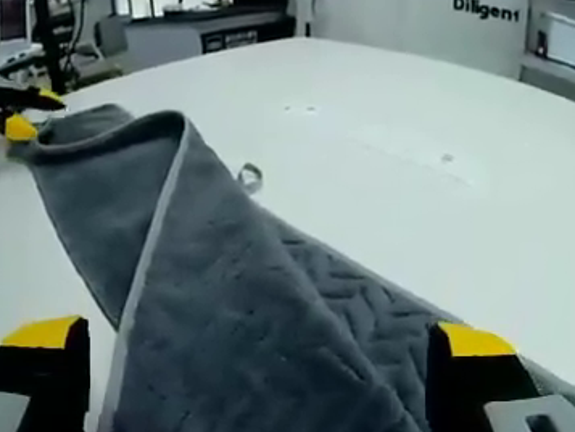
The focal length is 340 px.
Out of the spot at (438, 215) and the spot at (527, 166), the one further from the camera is the spot at (527, 166).
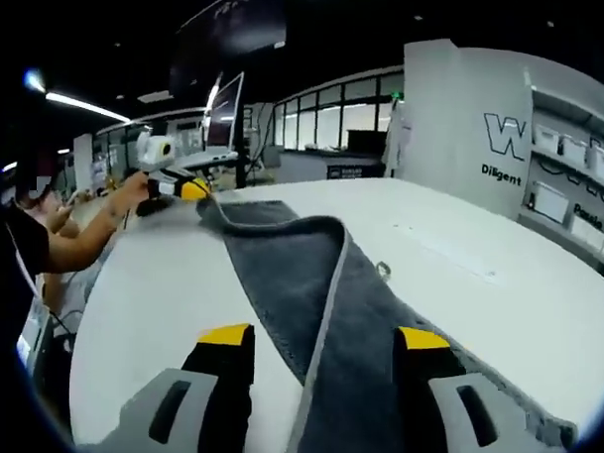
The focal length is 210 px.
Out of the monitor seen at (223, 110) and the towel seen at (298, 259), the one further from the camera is the monitor.
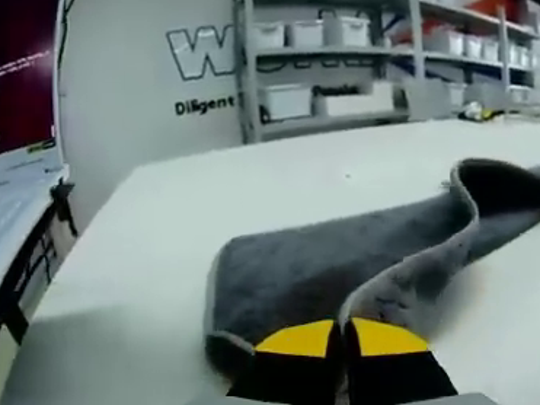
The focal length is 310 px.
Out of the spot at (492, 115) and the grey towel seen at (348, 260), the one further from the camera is the spot at (492, 115).
